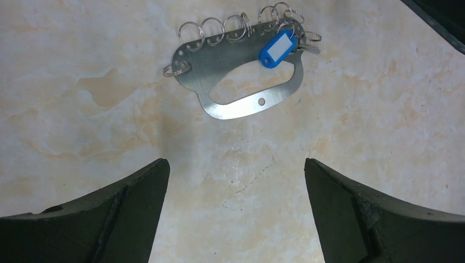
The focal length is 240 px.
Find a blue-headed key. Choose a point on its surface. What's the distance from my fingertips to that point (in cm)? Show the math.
Where the fingertips would meet: pixel (236, 162), depth ≈ 14.9 cm
Blue-headed key: pixel (281, 45), depth ≈ 24.6 cm
Forward = object depth − fingertip depth = 24.6 − 14.9 = 9.7 cm
Right of the fingertips ≈ 4.7 cm
Down from the fingertips ≈ -10.9 cm
Total distance = √(forward² + right² + down²) = √(9.7² + 4.7² + (-10.9)²) = 15.3 cm
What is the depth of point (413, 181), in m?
0.359
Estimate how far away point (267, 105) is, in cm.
25.2
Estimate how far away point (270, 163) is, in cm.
25.8
